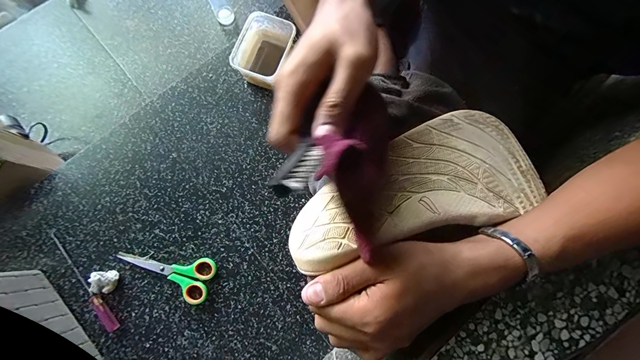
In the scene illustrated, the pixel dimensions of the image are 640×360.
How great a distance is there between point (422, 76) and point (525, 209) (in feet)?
0.571

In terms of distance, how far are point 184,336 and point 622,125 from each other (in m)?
0.641

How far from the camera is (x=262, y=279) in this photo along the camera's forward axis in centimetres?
41.7

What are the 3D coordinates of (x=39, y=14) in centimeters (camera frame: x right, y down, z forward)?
(-67.6, -40.0, 65.5)

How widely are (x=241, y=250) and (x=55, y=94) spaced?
620mm

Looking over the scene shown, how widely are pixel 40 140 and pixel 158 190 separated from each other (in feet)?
1.303

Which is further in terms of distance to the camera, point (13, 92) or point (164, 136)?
point (13, 92)

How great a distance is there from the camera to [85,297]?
1.335 ft

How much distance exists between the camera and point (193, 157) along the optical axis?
17.77 inches

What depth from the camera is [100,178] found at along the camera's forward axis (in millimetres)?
441

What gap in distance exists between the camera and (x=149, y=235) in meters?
0.426

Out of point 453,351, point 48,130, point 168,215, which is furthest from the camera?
point 48,130

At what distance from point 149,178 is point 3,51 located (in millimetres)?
606

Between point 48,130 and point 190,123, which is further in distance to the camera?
point 48,130

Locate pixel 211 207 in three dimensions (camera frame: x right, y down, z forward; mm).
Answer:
(-175, 45, 436)

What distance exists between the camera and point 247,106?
0.468 meters

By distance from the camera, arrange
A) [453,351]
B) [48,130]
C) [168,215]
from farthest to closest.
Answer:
1. [48,130]
2. [168,215]
3. [453,351]

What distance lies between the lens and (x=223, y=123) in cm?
46.2

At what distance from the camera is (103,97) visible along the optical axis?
63.3cm

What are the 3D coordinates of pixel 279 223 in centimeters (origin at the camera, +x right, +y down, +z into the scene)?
(-6.5, 6.9, 43.4)

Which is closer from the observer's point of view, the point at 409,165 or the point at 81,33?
the point at 409,165

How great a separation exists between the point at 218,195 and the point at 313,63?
1.037ft

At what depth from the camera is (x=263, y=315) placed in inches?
16.03
